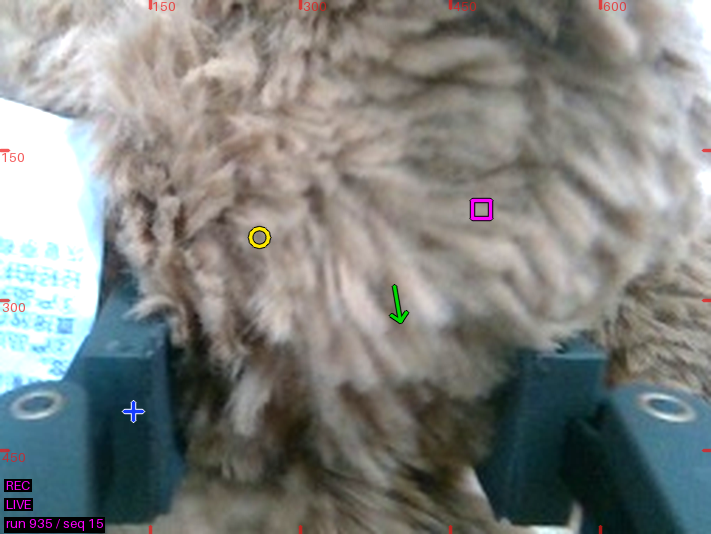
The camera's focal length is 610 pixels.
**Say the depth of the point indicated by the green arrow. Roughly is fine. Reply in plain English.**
I'd say 0.08 m.

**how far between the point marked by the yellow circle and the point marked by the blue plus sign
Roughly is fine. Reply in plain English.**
approx 0.03 m

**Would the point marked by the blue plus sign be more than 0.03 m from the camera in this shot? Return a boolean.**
True

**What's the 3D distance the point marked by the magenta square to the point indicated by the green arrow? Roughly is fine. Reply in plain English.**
Straight line: 0.02 m.

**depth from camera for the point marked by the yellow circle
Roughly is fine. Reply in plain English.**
Close to 0.08 m.

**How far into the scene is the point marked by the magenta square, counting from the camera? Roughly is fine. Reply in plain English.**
It's roughly 0.08 m from the lens.

